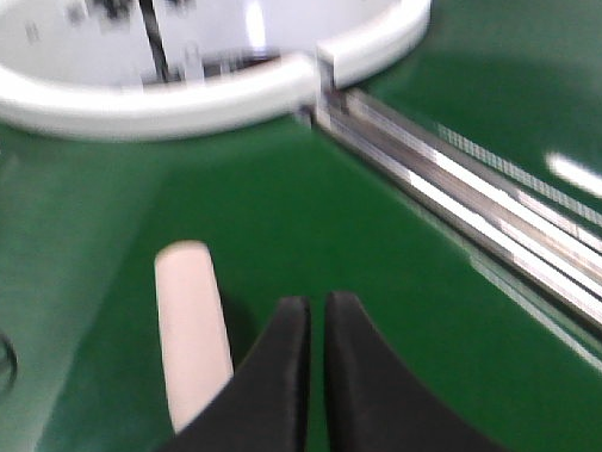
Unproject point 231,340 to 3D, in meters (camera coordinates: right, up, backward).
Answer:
(-0.048, -0.080, -0.423)

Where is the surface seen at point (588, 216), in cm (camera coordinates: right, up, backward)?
(24.2, 0.8, -49.6)

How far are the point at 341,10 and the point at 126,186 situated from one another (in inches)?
23.98

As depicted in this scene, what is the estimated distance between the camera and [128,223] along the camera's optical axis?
1.702ft

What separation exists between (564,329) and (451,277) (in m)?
0.085

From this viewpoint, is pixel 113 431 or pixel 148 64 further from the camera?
pixel 148 64

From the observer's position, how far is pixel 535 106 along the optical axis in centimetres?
62.3

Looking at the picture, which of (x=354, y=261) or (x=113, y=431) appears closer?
(x=113, y=431)

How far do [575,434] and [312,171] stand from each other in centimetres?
30.8

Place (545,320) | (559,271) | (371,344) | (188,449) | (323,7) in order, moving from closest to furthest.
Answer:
1. (188,449)
2. (371,344)
3. (545,320)
4. (559,271)
5. (323,7)

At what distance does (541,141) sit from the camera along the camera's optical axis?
0.578 m

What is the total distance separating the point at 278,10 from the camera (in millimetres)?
1073

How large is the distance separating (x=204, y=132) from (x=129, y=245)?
0.166 metres

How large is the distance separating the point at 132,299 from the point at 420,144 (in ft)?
1.018

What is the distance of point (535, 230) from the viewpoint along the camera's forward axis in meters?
0.486

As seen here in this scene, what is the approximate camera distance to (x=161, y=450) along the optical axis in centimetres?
7.2

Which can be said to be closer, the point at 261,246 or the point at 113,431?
the point at 113,431

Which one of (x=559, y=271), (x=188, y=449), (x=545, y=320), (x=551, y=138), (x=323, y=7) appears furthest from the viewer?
(x=323, y=7)

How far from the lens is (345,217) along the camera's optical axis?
510mm

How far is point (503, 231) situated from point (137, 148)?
361 mm

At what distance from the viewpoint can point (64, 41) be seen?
93.5 cm

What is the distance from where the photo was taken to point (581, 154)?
1.832 ft

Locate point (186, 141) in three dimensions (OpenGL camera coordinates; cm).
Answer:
(-11.7, 8.7, -60.5)
